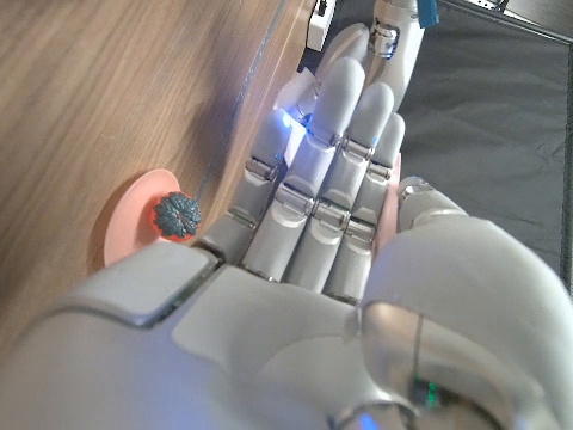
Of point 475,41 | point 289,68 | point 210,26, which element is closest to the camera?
point 210,26

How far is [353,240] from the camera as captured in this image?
0.11m

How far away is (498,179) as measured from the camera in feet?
2.16

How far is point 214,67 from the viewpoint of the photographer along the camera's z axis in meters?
0.31

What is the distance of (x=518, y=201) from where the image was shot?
2.121 ft

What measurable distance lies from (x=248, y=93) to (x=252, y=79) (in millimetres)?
21

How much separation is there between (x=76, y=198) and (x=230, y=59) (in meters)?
0.24

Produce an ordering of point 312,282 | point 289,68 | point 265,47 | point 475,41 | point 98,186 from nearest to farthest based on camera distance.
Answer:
point 312,282 → point 98,186 → point 265,47 → point 289,68 → point 475,41

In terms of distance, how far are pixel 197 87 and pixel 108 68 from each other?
0.12 metres

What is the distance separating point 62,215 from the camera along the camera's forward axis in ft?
0.60

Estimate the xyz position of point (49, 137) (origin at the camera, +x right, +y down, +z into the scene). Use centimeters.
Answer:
(-12.5, -3.8, 16.2)

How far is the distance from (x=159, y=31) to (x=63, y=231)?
0.15 meters

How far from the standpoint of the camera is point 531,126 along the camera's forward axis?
0.69 m

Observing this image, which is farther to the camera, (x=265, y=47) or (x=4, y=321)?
(x=265, y=47)

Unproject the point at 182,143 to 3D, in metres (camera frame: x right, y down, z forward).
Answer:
(-0.105, -0.067, 0.294)

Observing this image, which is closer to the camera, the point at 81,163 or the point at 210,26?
the point at 81,163

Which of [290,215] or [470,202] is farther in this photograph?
[470,202]

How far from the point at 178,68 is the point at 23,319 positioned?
201 millimetres

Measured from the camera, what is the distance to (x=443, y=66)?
0.73 meters

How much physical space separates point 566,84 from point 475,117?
343mm

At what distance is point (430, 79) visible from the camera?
28.43 inches

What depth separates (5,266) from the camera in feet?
0.52

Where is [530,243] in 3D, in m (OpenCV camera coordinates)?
(0.648, 0.068, 0.623)
